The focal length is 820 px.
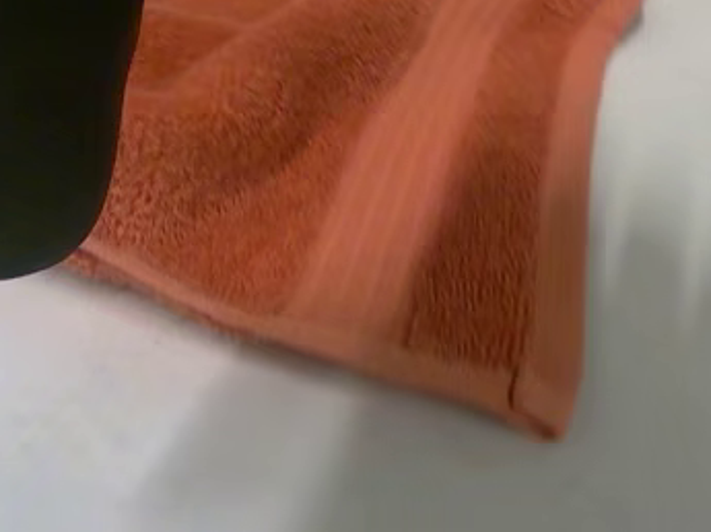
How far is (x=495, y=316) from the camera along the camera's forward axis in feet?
0.69

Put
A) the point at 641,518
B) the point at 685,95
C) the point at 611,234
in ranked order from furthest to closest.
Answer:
the point at 685,95
the point at 611,234
the point at 641,518

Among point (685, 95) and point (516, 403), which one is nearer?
point (516, 403)

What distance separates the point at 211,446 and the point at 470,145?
128 millimetres

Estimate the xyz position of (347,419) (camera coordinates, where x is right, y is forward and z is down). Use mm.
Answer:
(-1, 186, 34)

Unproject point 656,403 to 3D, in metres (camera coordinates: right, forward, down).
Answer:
(0.073, 0.192, 0.033)

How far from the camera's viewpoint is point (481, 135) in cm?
26.2

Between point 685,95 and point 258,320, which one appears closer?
point 258,320

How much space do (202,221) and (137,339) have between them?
4.2cm

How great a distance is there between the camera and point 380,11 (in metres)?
0.31

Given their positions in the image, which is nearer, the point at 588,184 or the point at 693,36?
the point at 588,184

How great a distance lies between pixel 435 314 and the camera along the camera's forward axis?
20.9 centimetres

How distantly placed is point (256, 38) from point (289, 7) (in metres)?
0.03

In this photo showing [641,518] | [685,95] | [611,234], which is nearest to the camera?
[641,518]

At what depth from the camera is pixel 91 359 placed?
0.20 m

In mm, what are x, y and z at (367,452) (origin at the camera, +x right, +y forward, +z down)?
(3, 180, 40)

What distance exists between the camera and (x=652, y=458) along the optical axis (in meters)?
0.18

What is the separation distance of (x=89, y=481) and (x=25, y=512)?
0.040 feet

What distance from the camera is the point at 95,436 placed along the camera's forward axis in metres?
0.18

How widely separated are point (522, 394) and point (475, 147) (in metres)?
0.10

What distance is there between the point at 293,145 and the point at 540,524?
0.14m

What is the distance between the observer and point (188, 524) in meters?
0.17

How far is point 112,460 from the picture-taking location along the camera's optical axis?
0.18 meters
